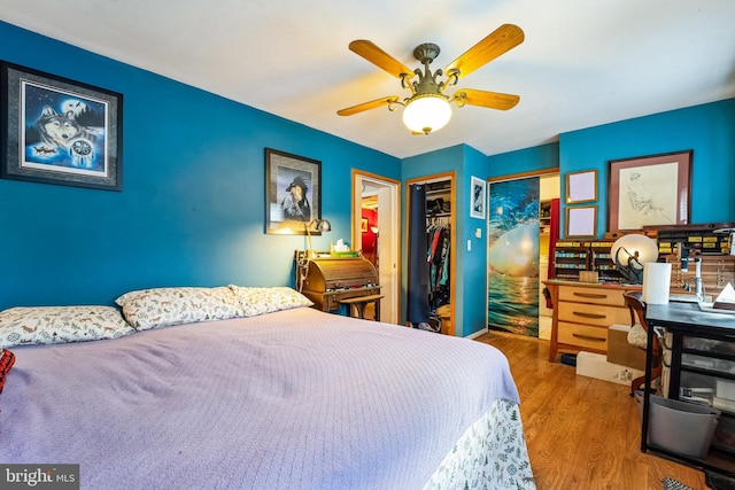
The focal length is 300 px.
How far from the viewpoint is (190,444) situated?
2.23 feet

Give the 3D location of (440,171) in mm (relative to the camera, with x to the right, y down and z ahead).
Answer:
(938, -946, 3820)

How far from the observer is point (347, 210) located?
3.46 metres

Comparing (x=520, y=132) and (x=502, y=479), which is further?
(x=520, y=132)

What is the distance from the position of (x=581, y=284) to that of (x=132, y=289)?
370cm

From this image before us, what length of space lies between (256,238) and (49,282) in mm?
1309

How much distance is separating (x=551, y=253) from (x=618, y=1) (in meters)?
3.11

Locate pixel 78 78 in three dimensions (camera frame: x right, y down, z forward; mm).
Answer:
(-1823, -1051, 1874)

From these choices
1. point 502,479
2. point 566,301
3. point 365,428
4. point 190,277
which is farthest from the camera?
point 566,301

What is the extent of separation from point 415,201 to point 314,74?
2.27m

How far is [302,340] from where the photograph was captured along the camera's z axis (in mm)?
1545

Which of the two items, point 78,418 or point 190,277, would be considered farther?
point 190,277

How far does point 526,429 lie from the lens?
6.18 ft

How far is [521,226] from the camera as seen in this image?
404cm

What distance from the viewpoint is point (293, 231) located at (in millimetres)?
2938

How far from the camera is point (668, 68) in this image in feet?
6.88

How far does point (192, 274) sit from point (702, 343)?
323 centimetres

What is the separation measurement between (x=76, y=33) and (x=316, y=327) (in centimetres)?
229

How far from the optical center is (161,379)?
1.09 metres

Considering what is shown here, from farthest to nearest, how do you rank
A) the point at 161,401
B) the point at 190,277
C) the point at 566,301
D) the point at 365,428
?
the point at 566,301, the point at 190,277, the point at 161,401, the point at 365,428

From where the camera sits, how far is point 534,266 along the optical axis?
4.00 m

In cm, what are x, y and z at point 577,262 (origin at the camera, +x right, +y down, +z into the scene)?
(219, 18, 310)
